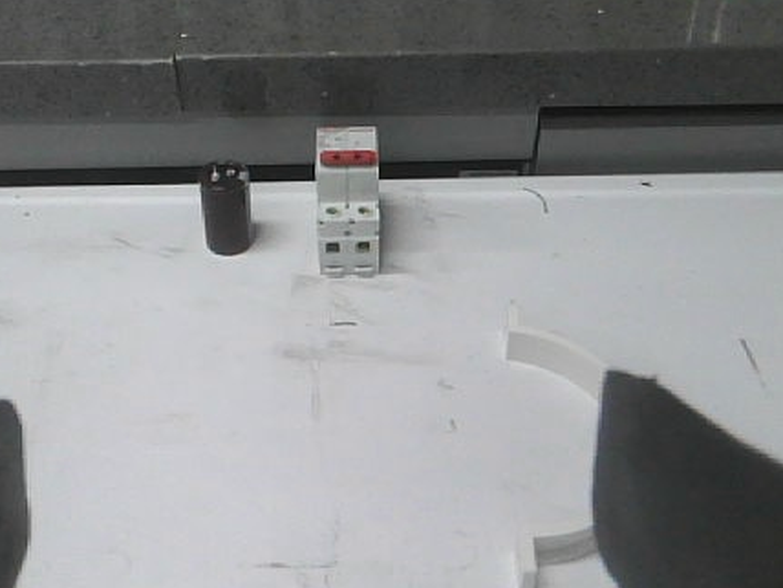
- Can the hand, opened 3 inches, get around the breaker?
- Yes.
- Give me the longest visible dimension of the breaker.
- 3.3 inches.
